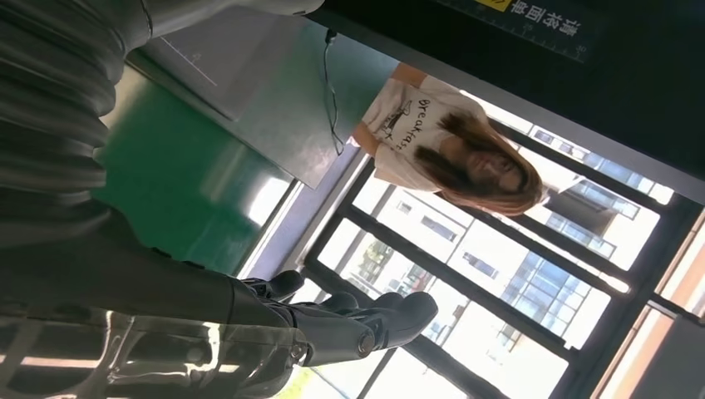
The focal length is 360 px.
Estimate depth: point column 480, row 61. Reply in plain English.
From the lens, point column 480, row 61 is about 0.295 m away.
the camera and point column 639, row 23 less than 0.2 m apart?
No.
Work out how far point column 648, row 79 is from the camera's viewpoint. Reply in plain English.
The estimated depth of point column 648, row 79 from the camera is 0.259 m.
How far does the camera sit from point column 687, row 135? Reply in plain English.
Looking through the camera, point column 687, row 135 is about 0.248 m away.
